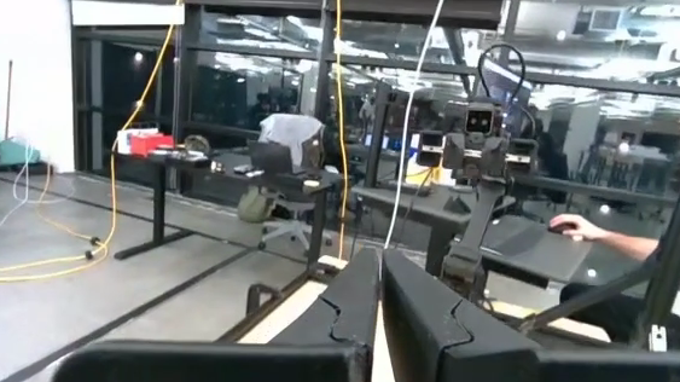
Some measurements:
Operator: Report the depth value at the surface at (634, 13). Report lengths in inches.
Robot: 123.8 in
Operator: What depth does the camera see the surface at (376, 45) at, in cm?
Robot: 371.2 cm
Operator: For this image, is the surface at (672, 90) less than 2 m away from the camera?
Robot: No
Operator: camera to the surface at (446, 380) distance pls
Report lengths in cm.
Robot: 5.7 cm
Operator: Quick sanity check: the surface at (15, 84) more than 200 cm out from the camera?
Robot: Yes
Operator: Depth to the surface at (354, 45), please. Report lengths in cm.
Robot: 377.1 cm
